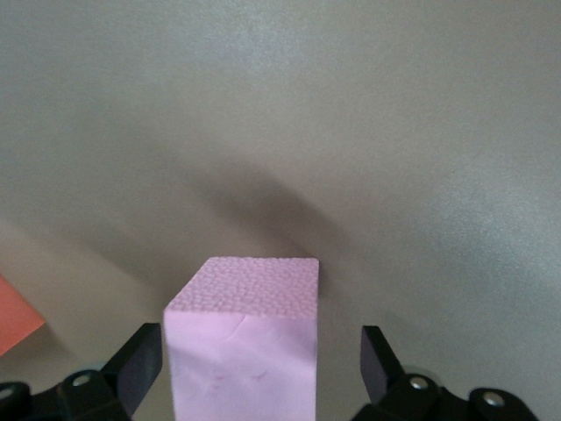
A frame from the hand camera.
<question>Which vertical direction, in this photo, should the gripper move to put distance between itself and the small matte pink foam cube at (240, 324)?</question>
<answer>down</answer>
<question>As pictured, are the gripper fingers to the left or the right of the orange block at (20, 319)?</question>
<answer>right</answer>
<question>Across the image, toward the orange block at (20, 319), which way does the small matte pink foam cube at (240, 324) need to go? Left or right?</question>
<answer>left</answer>
